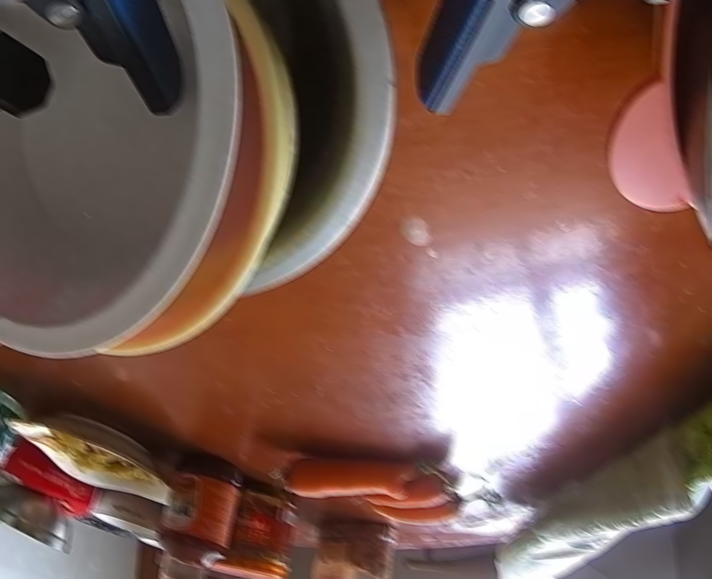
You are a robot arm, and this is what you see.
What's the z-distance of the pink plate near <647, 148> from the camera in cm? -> 10.7cm.
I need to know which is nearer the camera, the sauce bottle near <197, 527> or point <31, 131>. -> Point <31, 131>.
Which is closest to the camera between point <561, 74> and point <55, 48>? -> Point <55, 48>.
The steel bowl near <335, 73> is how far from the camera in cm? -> 9.4cm.
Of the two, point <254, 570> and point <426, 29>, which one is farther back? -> Point <254, 570>.
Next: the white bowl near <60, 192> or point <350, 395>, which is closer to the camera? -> The white bowl near <60, 192>.
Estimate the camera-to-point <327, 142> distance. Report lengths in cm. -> 10.7cm.
